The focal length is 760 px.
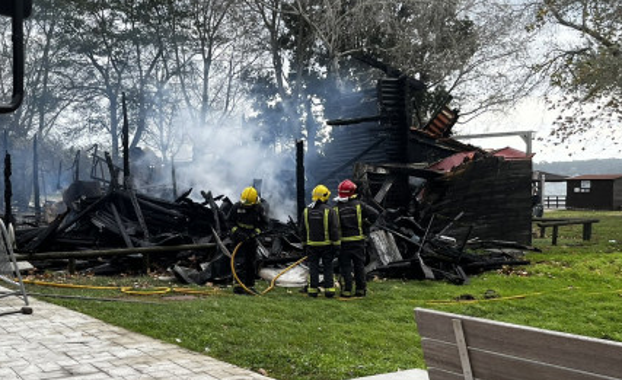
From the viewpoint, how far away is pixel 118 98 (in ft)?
131

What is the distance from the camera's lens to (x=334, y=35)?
3263cm

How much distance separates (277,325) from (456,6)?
2631 centimetres

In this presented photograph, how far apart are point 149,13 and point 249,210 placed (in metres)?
27.4

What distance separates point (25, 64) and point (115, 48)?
3794 cm

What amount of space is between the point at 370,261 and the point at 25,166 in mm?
30542

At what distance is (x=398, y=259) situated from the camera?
14824 mm

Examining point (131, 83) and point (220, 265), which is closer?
point (220, 265)

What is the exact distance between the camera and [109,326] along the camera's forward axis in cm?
867

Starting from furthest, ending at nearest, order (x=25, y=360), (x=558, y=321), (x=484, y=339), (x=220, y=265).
(x=220, y=265)
(x=558, y=321)
(x=25, y=360)
(x=484, y=339)

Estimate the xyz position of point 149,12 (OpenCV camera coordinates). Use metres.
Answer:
(-8.06, -8.81, 37.73)

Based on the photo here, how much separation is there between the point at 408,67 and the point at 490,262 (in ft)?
61.4

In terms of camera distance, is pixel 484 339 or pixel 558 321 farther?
pixel 558 321

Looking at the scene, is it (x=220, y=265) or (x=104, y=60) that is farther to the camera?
(x=104, y=60)

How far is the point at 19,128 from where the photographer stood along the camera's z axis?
3648cm

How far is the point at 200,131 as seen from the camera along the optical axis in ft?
127

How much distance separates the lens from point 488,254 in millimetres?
17194

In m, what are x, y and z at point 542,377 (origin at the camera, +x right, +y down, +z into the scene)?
(1.00, 0.82, 3.34)

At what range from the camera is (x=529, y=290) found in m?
13.2

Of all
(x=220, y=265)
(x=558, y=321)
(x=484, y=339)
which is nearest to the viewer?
(x=484, y=339)

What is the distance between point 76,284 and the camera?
43.1ft

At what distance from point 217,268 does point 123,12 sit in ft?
88.2

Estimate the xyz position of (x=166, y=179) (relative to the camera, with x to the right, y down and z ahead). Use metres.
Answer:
(-7.34, -0.52, 38.14)
